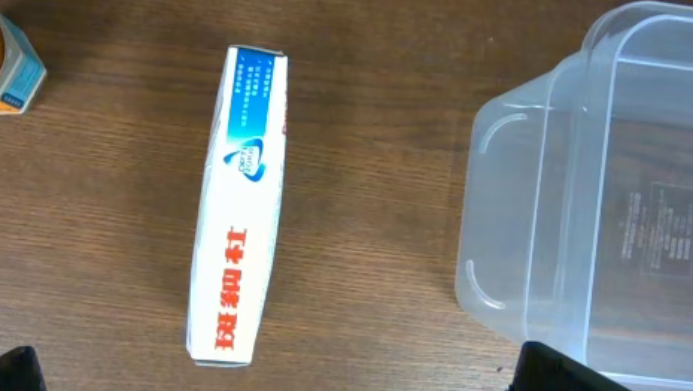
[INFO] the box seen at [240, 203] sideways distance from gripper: Left 1.6 cm
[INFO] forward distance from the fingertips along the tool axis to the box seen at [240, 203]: 9.6 cm
